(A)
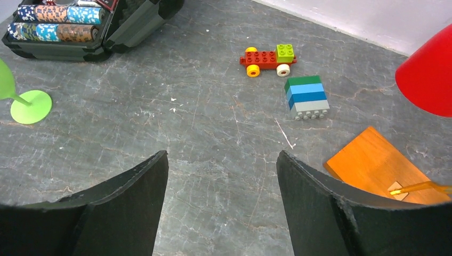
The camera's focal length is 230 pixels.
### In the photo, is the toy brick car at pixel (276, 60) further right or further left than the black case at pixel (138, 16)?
right

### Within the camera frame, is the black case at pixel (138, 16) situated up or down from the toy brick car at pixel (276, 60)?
up

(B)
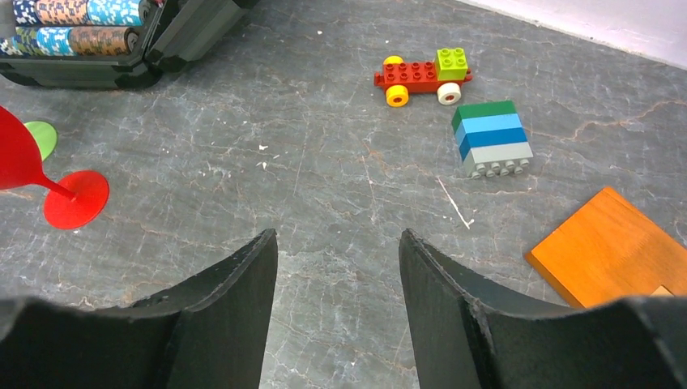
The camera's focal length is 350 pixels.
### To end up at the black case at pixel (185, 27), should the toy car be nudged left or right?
left

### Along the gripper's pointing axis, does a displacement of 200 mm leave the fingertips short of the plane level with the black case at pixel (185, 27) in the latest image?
yes

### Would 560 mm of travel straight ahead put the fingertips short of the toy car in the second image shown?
no

